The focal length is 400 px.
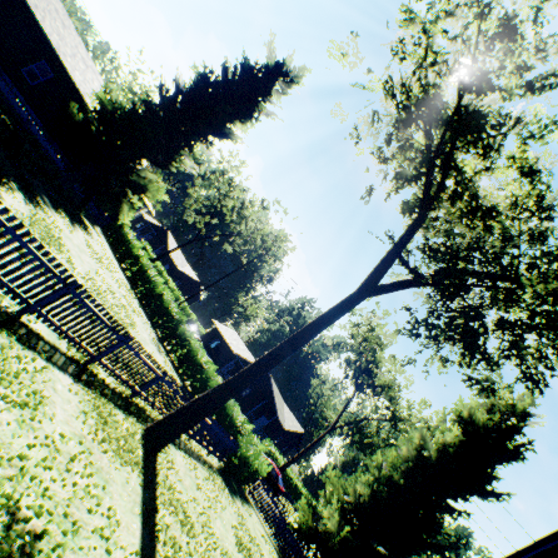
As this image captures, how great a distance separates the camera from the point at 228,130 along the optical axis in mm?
31955

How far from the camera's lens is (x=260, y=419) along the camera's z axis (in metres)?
54.5

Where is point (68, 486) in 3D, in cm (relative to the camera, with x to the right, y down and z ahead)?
(-339, 336, 653)

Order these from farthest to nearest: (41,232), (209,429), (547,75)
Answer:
(209,429), (41,232), (547,75)

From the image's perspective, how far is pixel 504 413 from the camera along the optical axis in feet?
72.0

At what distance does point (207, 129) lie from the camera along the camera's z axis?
30.4m

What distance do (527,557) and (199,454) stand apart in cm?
1375

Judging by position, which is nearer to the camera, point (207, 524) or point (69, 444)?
point (69, 444)

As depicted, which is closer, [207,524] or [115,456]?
[115,456]

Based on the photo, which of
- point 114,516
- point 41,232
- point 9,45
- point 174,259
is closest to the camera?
point 114,516

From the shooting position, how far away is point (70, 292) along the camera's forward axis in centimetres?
919

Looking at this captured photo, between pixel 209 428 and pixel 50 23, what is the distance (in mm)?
27109

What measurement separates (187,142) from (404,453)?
25.6 metres

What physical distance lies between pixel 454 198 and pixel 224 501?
15.8 meters

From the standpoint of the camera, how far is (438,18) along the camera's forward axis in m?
14.6

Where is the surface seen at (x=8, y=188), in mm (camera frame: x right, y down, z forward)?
(-9391, -3120, 14633)

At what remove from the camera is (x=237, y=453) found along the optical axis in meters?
20.3

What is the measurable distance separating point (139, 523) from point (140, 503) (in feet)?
2.19

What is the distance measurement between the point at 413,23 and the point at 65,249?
58.7 feet

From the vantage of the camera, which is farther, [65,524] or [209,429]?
[209,429]

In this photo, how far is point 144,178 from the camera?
2908 cm

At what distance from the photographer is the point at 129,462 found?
30.5 feet

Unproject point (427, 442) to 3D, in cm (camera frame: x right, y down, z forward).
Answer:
(799, 878, 2070)
